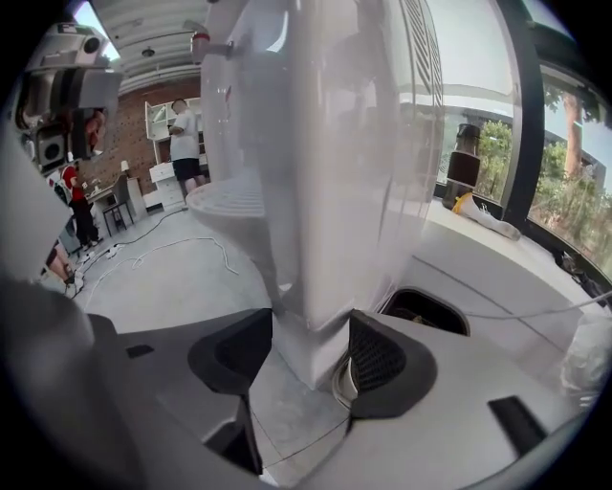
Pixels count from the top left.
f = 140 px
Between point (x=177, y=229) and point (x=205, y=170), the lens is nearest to point (x=177, y=229).
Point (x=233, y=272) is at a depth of 27.5 inches.
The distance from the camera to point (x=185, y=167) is 60.8 inches.
